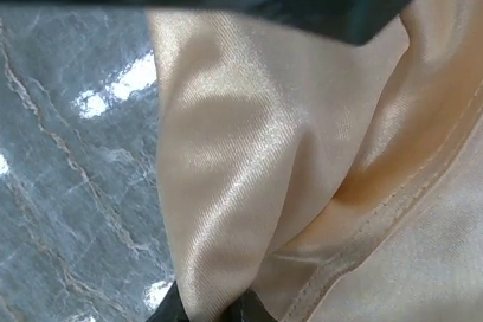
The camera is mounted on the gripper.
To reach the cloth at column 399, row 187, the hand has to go right.
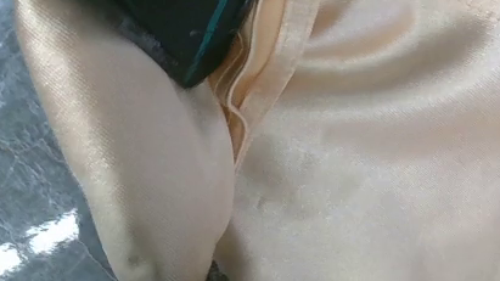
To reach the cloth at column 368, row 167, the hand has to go right.
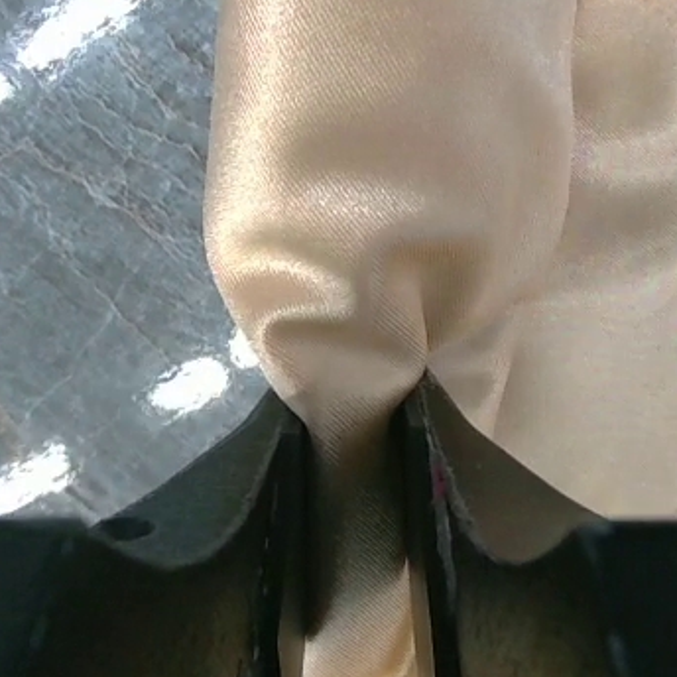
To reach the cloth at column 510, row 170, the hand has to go right.
